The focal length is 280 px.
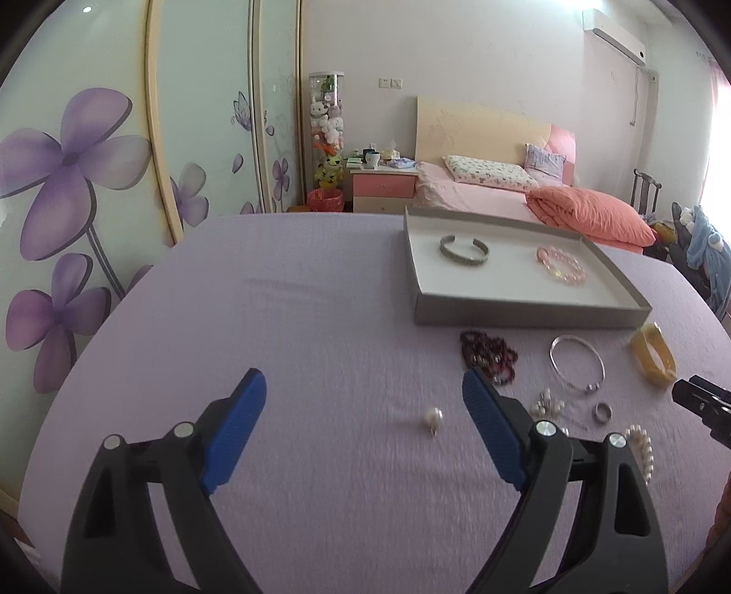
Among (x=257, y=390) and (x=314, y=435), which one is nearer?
(x=257, y=390)

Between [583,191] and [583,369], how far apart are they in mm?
1490

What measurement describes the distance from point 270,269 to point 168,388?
178 mm

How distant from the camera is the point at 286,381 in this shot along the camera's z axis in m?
0.199

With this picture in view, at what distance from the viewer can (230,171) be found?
3.345ft

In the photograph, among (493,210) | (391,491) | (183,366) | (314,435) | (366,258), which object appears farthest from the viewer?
(493,210)

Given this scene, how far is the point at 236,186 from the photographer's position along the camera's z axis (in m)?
1.092

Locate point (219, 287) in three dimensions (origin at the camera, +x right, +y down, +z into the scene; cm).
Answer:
(-16.4, -1.1, 28.8)

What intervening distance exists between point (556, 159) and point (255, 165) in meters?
2.251

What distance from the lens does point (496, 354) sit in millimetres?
214

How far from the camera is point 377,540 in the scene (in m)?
0.113

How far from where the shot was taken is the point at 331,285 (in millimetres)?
295

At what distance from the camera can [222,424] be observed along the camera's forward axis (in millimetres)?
72

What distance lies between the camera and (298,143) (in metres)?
1.894

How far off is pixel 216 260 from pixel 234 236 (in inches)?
2.72

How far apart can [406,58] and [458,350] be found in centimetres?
225.4

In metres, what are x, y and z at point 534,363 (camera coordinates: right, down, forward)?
(0.149, 0.058, 0.211)

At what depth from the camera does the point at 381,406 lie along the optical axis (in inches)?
7.31

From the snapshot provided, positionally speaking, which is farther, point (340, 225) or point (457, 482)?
point (340, 225)

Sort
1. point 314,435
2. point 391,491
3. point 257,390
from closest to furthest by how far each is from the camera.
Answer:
point 257,390 → point 391,491 → point 314,435

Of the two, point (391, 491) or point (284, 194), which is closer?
point (391, 491)

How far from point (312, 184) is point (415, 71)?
124.2 centimetres

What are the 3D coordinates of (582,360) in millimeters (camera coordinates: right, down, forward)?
(211, 61, 210)
